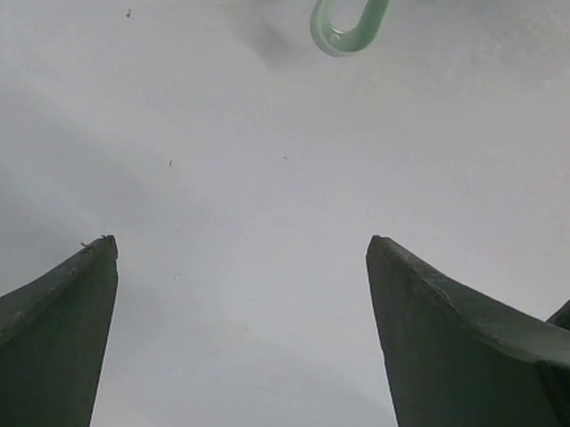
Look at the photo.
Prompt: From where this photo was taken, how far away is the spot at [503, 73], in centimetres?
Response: 25.7 cm.

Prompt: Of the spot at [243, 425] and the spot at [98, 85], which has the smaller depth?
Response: The spot at [98, 85].

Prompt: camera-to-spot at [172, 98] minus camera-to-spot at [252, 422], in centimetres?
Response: -6.7 cm.

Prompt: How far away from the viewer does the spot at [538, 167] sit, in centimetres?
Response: 27.6 cm.

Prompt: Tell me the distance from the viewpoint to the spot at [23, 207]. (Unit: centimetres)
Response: 24.8 cm.

